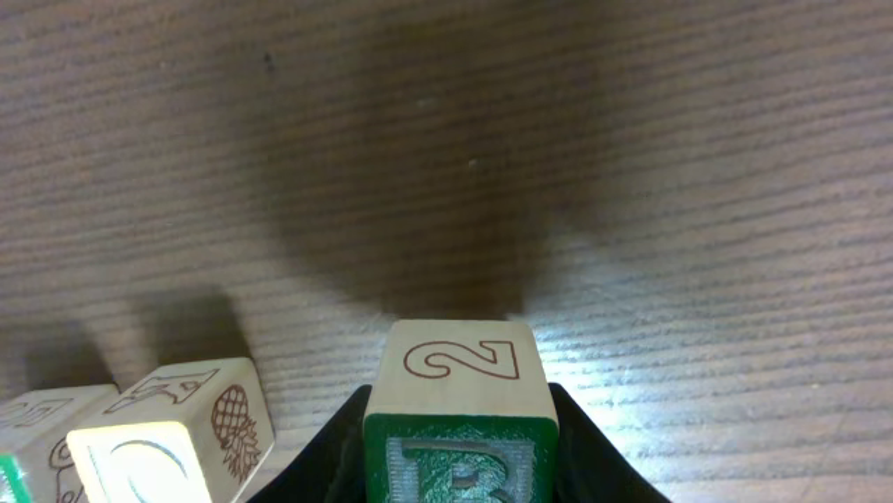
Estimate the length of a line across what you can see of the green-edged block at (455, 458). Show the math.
Physical size ≈ 3.0 cm
Edge pixels: (366, 458), (554, 458)
Apparent size = 554 − 366 = 188 px
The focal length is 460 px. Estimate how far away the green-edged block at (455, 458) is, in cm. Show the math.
Distance = focal length × physical size / apparent size = 460 × 3.0 / 188 = 7.3 cm
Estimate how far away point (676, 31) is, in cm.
9.8
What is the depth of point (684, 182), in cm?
10.5
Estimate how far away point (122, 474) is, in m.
0.10
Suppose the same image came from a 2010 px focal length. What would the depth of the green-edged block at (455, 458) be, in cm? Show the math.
Distance = focal length × physical size / apparent size = 2010 × 3.0 / 188 = 32.1 cm
